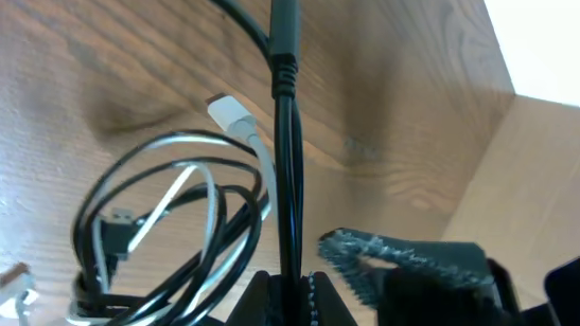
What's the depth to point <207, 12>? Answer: I'd estimate 26.5 cm.
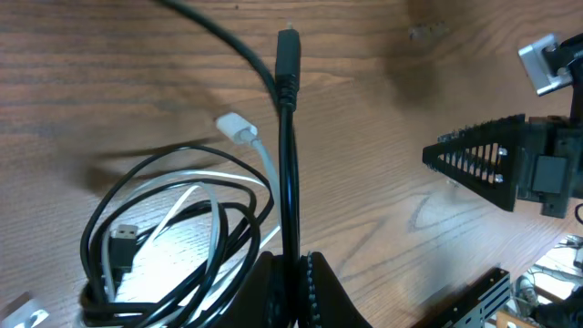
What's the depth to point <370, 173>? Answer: I'd estimate 36.5 cm.
